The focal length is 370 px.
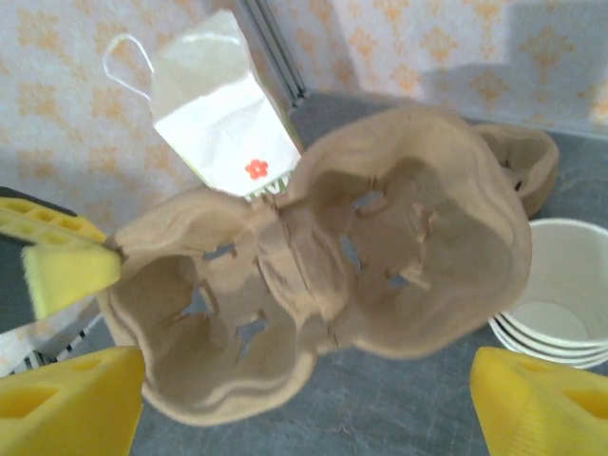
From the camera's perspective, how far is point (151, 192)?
2.319ft

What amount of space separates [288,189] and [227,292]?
8.0 centimetres

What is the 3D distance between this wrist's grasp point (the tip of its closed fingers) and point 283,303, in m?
0.072

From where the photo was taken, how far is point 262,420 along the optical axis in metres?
0.418

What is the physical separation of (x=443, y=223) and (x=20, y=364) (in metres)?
0.765

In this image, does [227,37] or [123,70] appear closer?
[227,37]

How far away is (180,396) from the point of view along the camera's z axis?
0.182m

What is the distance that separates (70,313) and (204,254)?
620 mm

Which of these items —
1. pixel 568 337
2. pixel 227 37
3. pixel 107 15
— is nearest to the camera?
pixel 568 337

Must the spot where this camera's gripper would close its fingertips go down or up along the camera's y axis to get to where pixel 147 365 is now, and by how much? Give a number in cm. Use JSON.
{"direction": "down", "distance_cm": 3.4}

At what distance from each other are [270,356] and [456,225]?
11.3cm

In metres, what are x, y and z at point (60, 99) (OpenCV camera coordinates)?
(-0.373, -0.190, 0.555)

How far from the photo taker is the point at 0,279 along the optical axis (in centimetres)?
15.1

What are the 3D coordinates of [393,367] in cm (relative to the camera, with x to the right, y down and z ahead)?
(9.2, 15.3, 39.7)

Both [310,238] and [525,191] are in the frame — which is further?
[525,191]

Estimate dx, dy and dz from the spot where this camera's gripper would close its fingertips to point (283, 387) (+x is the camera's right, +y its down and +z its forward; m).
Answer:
(-0.011, 0.037, 0.072)

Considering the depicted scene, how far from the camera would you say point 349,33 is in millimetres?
637

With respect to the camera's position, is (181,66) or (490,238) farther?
(181,66)

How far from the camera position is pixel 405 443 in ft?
1.154

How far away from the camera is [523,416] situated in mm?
72

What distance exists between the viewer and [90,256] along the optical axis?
6.63 inches

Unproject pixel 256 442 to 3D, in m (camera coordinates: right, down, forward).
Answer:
(-0.056, 0.240, 0.406)

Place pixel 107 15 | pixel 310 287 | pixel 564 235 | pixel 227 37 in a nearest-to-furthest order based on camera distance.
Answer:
pixel 310 287, pixel 564 235, pixel 227 37, pixel 107 15

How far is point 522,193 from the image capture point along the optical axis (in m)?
0.369

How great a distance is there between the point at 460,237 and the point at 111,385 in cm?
15.7

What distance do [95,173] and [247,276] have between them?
0.542 metres

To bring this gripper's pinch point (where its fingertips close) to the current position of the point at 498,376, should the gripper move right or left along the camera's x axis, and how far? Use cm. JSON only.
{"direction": "right", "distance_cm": 4.1}
